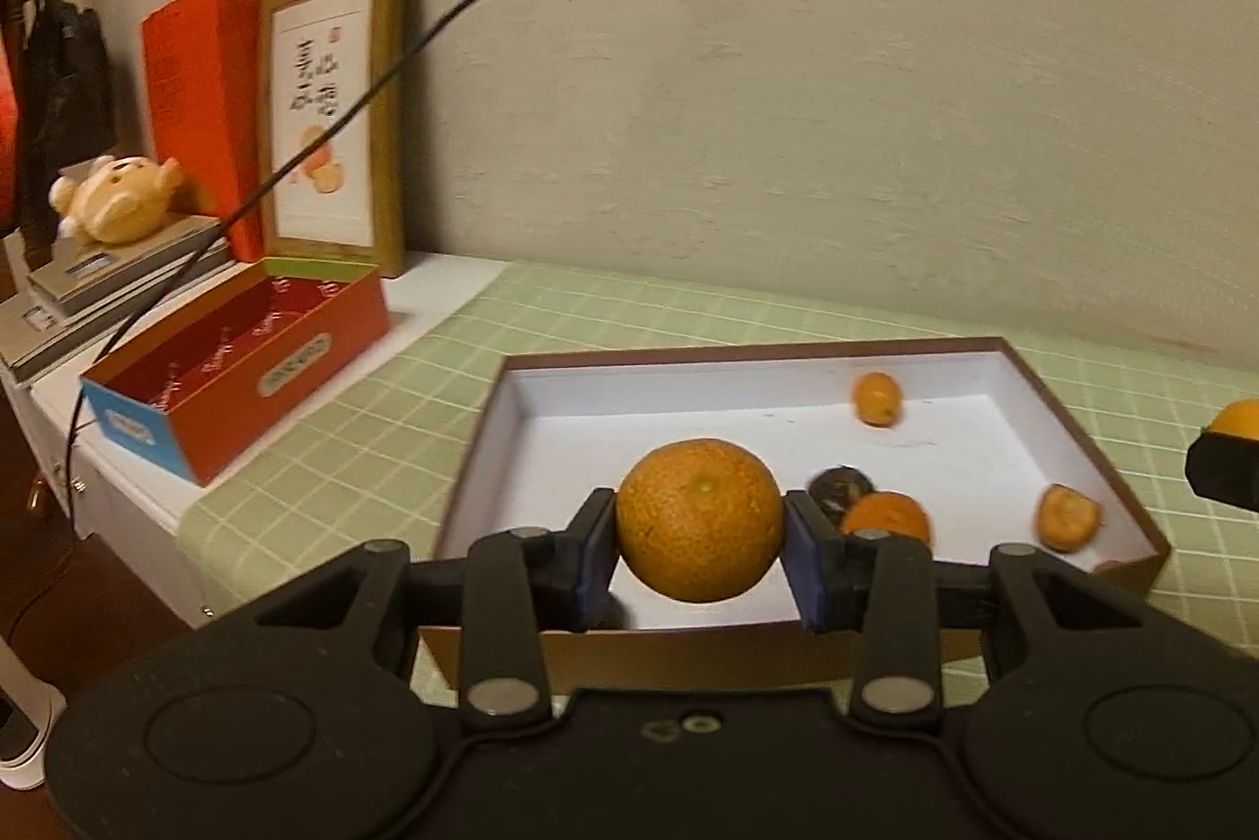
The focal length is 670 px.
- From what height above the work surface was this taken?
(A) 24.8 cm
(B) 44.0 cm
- (A) 24.8 cm
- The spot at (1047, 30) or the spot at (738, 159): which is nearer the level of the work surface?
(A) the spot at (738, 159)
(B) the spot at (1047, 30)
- (A) the spot at (738, 159)
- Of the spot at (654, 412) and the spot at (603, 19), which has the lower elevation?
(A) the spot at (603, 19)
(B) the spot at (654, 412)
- (B) the spot at (654, 412)
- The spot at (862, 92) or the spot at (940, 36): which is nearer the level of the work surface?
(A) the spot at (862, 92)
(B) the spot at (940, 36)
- (A) the spot at (862, 92)
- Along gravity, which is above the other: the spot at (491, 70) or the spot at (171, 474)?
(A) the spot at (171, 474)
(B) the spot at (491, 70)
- (B) the spot at (491, 70)
